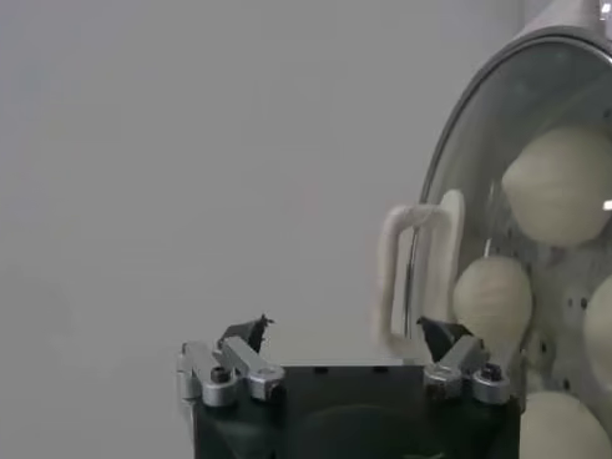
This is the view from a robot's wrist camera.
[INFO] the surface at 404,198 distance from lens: 23.1 inches
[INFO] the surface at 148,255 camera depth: 20.6 inches
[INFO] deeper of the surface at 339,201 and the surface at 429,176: the surface at 339,201
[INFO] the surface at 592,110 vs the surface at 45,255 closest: the surface at 592,110
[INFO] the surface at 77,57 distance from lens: 21.7 inches
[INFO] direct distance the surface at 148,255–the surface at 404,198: 13.9 inches
